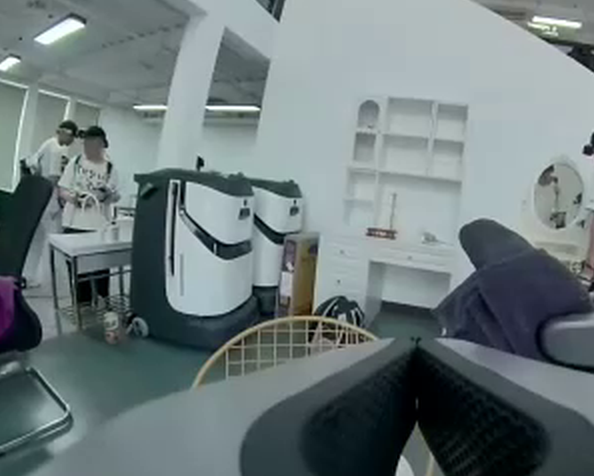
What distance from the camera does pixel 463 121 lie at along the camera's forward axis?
2.073 meters

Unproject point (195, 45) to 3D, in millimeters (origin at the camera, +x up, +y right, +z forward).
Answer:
(1508, -934, 2286)

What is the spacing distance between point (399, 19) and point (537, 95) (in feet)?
4.848

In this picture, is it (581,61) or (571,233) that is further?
(581,61)

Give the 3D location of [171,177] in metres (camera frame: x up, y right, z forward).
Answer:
(0.343, -0.768, 1.873)

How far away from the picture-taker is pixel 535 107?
1777mm

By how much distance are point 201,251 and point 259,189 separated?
769 millimetres

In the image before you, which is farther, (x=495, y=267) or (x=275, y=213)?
(x=275, y=213)

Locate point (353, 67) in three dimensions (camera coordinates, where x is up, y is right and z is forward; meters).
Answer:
(1.570, 0.432, 2.502)

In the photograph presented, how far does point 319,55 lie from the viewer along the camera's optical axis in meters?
2.677

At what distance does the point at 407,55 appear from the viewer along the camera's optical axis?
7.360ft

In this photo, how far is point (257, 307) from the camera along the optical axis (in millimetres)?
2358

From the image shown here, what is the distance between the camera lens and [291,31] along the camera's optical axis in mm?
2845

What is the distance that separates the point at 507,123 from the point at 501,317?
99.33 inches

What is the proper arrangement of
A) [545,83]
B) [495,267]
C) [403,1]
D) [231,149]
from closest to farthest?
[495,267]
[545,83]
[403,1]
[231,149]

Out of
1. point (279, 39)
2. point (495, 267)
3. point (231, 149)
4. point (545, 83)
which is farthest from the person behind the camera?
point (231, 149)

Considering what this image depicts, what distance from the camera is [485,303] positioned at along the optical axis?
0.164 metres

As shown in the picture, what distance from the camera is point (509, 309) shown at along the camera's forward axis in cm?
14.8

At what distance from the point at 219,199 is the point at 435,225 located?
1.629m

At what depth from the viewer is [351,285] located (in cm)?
218.2

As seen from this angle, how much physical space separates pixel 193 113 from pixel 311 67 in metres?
1.196

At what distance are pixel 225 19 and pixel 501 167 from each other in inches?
106.44

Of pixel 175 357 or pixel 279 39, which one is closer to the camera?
pixel 175 357
